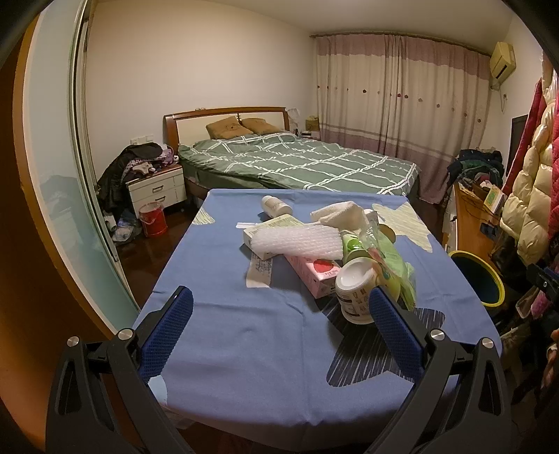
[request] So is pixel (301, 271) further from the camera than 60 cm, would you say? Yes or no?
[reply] No.
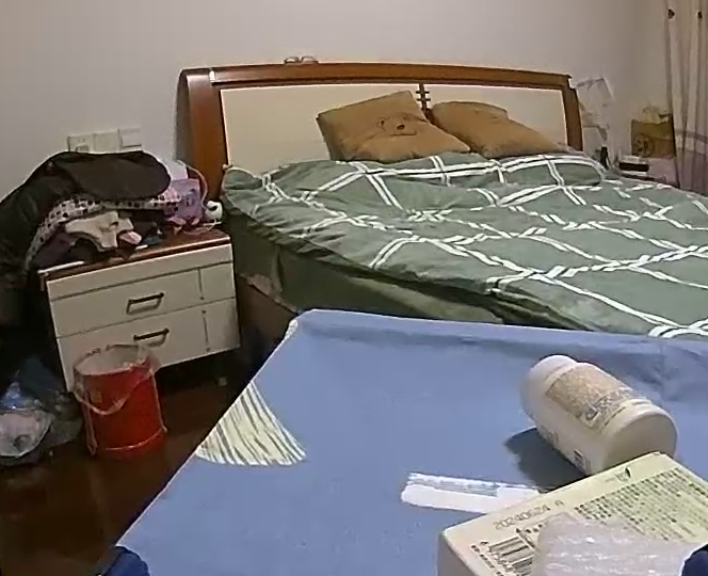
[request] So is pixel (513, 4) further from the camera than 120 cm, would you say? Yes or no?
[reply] Yes.
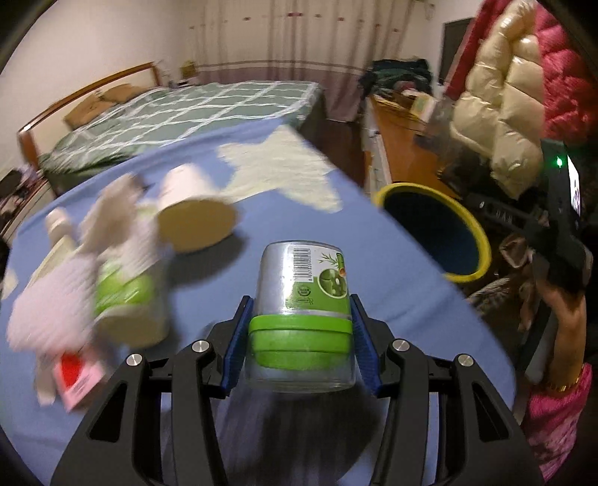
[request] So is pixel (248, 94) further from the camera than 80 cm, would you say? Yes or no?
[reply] Yes.
